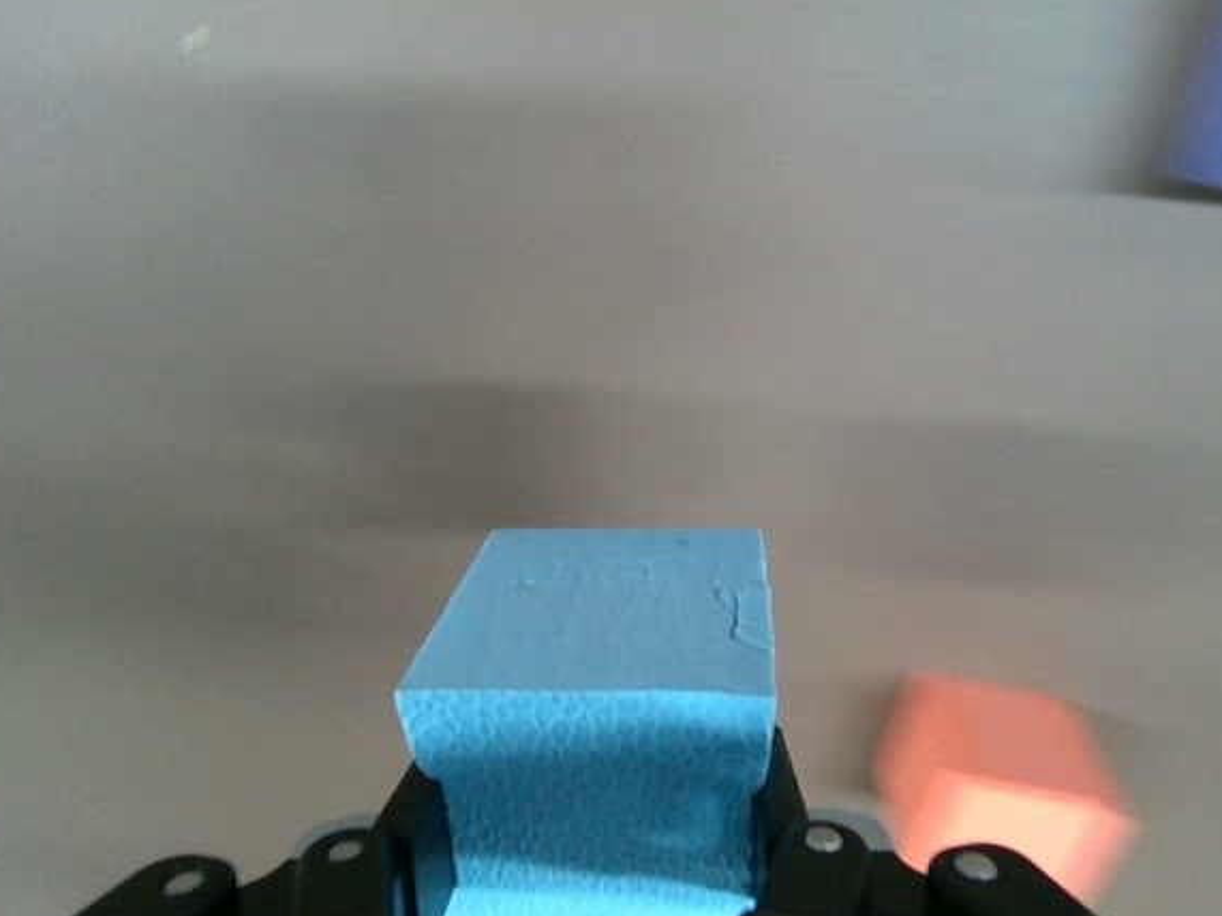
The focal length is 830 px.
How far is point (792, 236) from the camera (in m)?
0.279
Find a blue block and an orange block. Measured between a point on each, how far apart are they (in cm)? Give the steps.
Blue block: pixel (585, 696), depth ≈ 12.8 cm
Orange block: pixel (1000, 765), depth ≈ 31.3 cm
Offset across the image ≈ 16.1 cm
Depth offset = 31.3 - 12.8 = 18.5 cm
Total distance = √(offset across the image² + depth offset²) = √(16.1² + 18.5²) = 24.5 cm
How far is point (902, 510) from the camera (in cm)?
32.0
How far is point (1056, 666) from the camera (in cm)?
34.5
